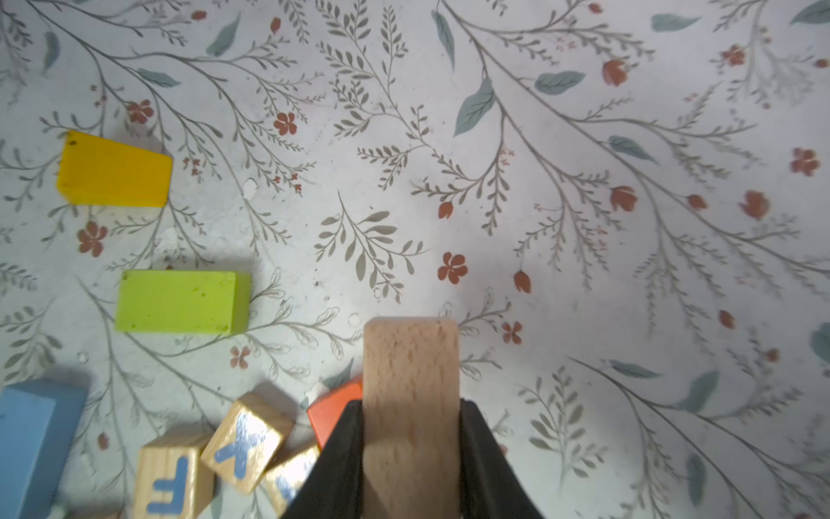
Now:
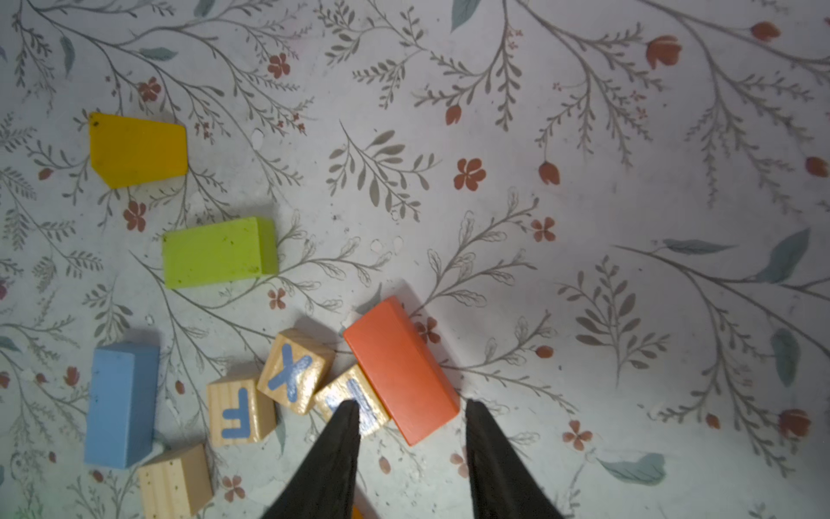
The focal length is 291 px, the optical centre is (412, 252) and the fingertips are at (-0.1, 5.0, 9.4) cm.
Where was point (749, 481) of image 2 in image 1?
out of view
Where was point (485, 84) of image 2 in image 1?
[477, 190]
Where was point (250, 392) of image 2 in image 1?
[191, 463]
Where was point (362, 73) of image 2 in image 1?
[367, 152]
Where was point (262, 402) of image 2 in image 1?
[203, 474]
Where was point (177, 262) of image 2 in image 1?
[136, 305]
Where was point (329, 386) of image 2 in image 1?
[283, 464]
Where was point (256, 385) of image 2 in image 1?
[200, 454]
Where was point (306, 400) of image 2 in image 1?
[255, 478]
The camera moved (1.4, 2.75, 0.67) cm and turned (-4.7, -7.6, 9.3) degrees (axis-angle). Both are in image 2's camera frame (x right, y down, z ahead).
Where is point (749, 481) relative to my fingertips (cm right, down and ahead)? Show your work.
Same point in image 1: out of view, so can't triangulate
Depth: about 12.7 cm
Right of the camera: about 14.8 cm
Down from the camera: about 9.4 cm
From the fingertips = (right, down, depth) - fingertips = (14.8, 9.4, 12.7) - (-0.1, 5.0, 9.4) = (14.9, 4.4, 3.3) cm
Is that point where the fingertips would close? no
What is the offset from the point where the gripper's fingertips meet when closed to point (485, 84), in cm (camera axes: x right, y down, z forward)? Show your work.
Same point in image 1: (477, 190)
Lens distortion: small, but non-square pixels can throw off triangulation
Depth: about 15.2 cm
Right of the camera: about 3.8 cm
Down from the camera: about -8.2 cm
From the fingertips = (right, down, depth) - fingertips = (3.8, -8.2, 15.2) - (-0.1, 5.0, 9.4) = (3.9, -13.2, 5.8) cm
Is that point where the fingertips would close? no
